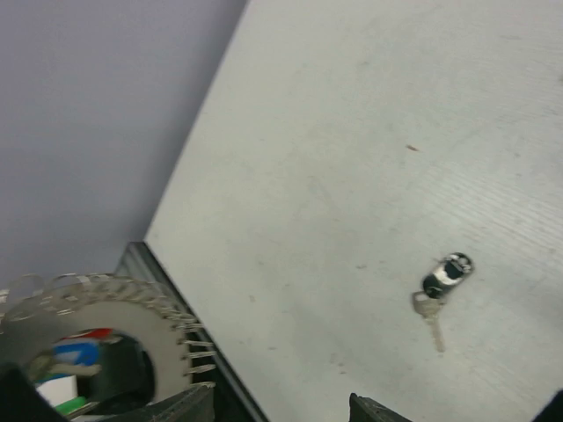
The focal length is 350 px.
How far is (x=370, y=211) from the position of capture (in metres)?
0.34

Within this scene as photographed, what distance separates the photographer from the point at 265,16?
460mm

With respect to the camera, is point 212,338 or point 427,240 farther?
point 212,338

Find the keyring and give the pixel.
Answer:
(447, 276)

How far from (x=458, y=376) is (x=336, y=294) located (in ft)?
0.43

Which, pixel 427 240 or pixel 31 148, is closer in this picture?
pixel 427 240

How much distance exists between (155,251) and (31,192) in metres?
0.21

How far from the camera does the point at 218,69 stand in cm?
52.9

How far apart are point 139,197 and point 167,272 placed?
137 millimetres

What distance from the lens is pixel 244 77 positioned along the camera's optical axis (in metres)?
0.48

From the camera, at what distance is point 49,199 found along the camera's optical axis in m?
0.51

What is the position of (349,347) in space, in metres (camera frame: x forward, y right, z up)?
(0.352, 0.071, -0.141)

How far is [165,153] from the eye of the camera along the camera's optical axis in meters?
0.58

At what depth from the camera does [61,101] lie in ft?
1.50

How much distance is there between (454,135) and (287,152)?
190 millimetres

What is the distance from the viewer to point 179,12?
1.606 feet

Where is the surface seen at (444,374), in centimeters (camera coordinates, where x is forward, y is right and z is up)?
(28.9, 13.9, -13.9)

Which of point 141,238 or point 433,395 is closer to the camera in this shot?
point 433,395
